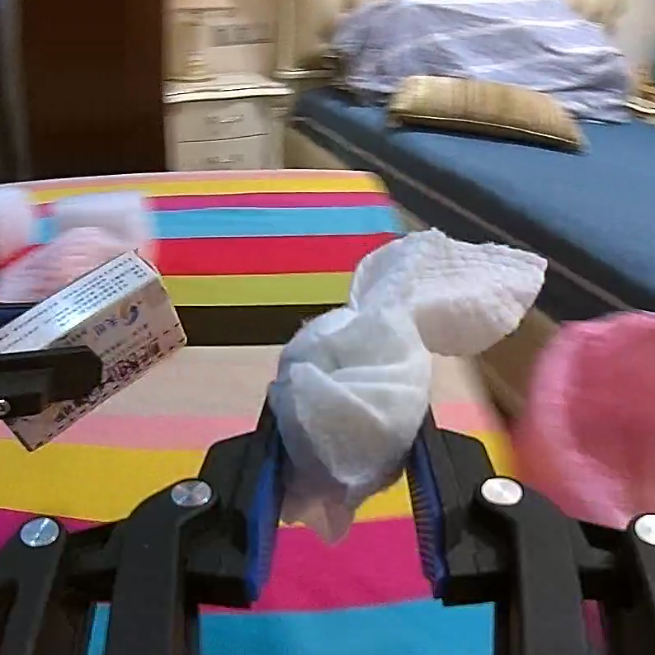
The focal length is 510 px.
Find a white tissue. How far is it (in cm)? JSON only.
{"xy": [351, 391], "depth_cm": 10.1}
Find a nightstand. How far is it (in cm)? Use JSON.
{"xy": [223, 123], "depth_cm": 169.0}
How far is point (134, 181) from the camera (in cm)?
56.2
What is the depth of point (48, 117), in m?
0.746
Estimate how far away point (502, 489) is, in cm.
7.9
